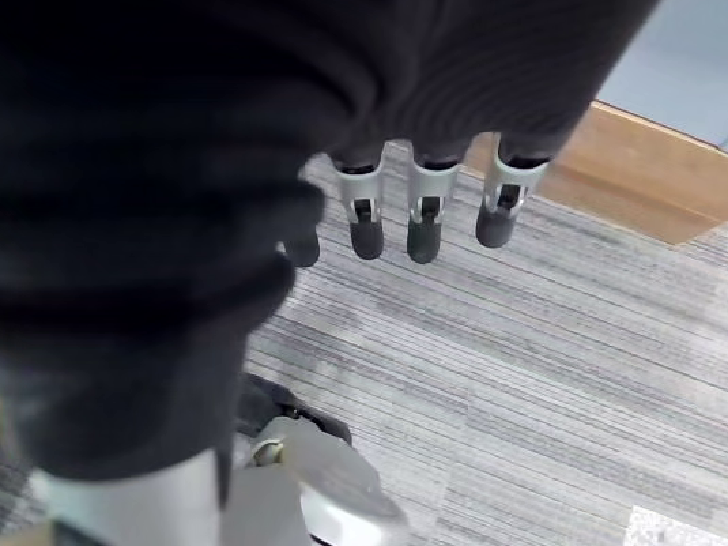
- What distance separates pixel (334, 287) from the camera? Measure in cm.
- I'd estimate 57.9 centimetres.
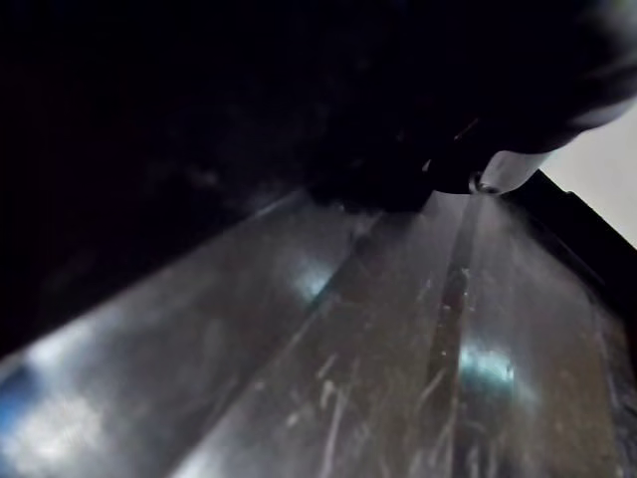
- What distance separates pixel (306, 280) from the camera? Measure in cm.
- I'd estimate 7.5 centimetres.
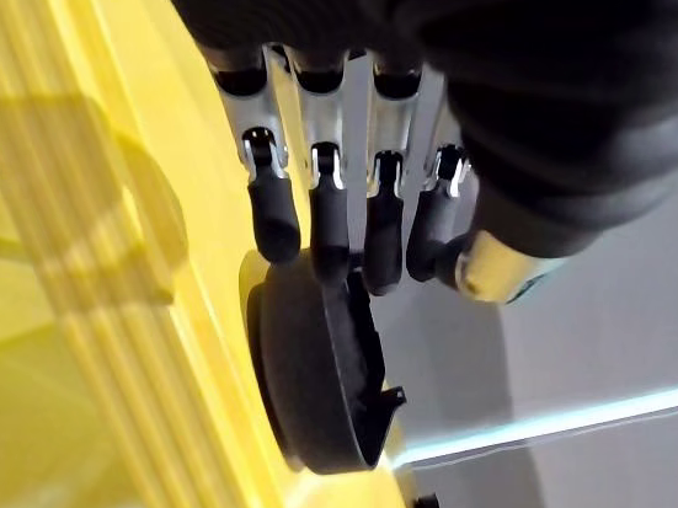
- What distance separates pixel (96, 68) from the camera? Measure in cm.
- I'd estimate 13.9 centimetres.
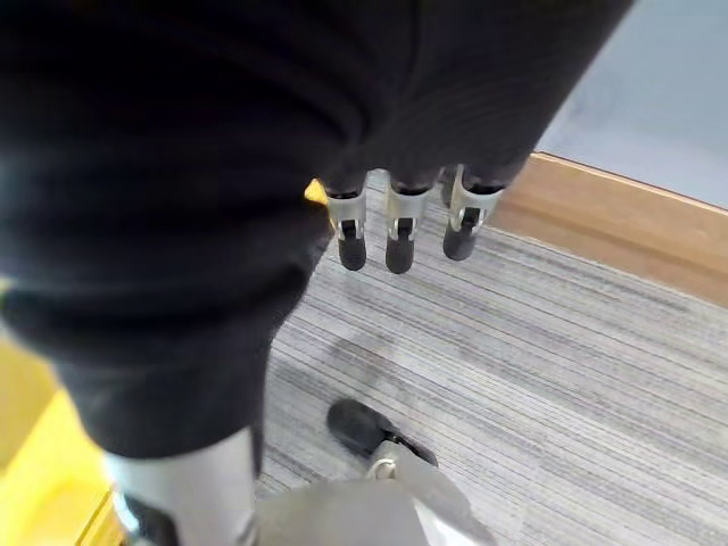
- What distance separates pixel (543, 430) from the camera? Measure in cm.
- I'd estimate 53.7 centimetres.
